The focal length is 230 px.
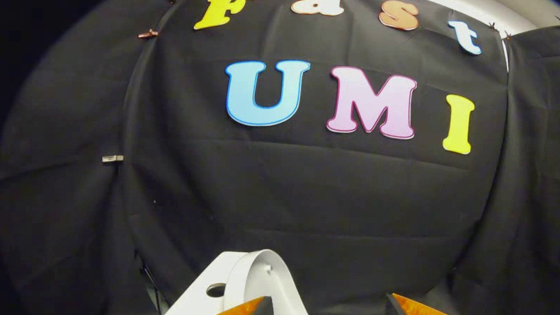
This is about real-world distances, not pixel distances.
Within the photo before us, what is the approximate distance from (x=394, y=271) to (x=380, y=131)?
73.7 cm

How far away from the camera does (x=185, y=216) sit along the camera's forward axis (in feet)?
3.12

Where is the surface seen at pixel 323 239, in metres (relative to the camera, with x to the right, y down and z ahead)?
(0.169, 0.374, 0.860)

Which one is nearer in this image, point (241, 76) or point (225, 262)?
point (225, 262)

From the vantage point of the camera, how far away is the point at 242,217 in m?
0.90

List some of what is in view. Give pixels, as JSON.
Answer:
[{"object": "tank", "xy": [200, 294]}]

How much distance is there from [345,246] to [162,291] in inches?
41.95

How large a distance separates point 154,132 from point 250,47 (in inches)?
23.95

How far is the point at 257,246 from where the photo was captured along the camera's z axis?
89.2cm

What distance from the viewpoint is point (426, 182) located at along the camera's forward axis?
0.81 metres

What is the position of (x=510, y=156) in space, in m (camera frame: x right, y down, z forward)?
(1.092, -0.089, 0.722)

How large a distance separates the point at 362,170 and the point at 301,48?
66.6 cm

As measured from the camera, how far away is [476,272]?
2.307 feet

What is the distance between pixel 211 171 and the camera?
2.996 ft

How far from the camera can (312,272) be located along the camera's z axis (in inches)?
34.49

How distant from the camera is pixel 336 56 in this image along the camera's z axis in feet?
2.94

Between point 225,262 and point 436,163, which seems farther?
point 436,163
